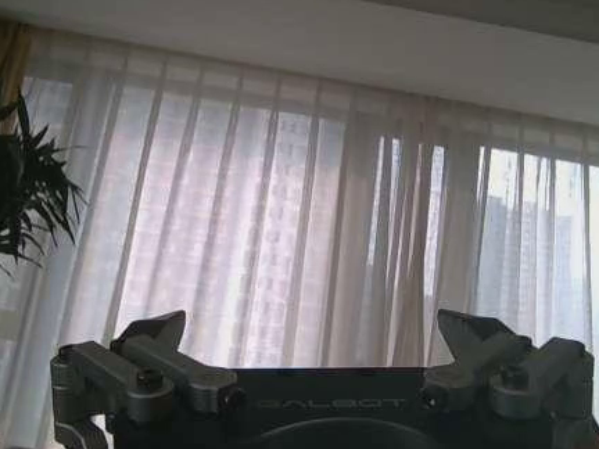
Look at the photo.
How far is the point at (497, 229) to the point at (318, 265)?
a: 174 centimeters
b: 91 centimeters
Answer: b
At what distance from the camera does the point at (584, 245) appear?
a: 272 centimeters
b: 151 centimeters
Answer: a
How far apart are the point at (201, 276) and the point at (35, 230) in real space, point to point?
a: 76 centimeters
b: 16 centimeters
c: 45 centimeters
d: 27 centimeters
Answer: a
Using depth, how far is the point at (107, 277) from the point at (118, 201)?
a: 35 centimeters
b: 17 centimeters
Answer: a
